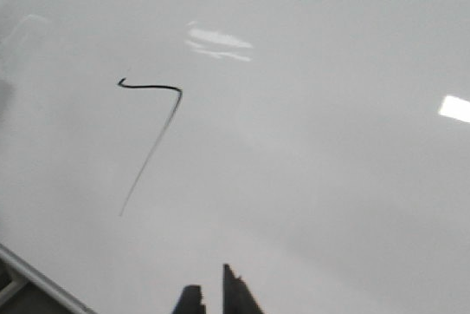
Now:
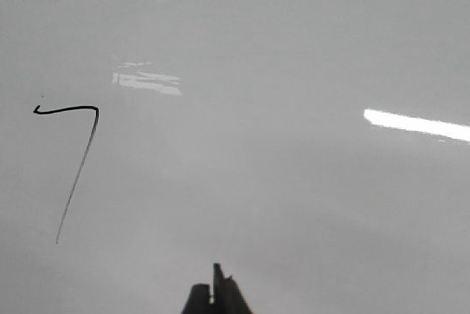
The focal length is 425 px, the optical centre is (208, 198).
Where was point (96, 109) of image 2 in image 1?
[179, 91]
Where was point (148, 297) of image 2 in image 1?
[201, 286]
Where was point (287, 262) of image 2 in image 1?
[353, 285]
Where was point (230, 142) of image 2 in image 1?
[314, 150]
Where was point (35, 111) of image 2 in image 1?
[120, 83]
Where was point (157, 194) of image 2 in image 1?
[228, 188]
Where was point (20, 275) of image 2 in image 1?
[82, 238]
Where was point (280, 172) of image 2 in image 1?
[364, 191]
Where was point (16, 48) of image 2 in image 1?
[109, 16]
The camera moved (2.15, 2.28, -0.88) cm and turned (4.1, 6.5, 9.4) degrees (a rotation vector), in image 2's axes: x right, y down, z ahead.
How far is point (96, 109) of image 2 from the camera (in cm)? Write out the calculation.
In image 1: (179, 91)
Lens distortion: small
With the camera's turn undone = (179, 91) rotated by (-4.1, -6.5, -9.4) degrees = (116, 131)
Parallax in y = 131 − 109 = 22 px
Pixels from centre = 131 − 198 = -67 px
Depth = (focal length × move down − pixels from centre × move ahead) / parallax = (425 × 2.28 − (-67) × (-0.88)) / 22 = (969 − 58.96) / 22 = 910.04 / 22 = 41.4 cm
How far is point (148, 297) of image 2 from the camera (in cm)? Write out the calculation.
In image 1: (201, 286)
Lens distortion: small
With the camera's turn undone = (201, 286) rotated by (-4.1, -6.5, -9.4) degrees = (170, 323)
Parallax in y = 323 − 297 = 26 px
Pixels from centre = 323 − 198 = 125 px
Depth = (focal length × move down − pixels from centre × move ahead) / parallax = (425 × 2.28 − 125 × (-0.88)) / 26 = (969 − (-110)) / 26 = 1079 / 26 = 41.5 cm
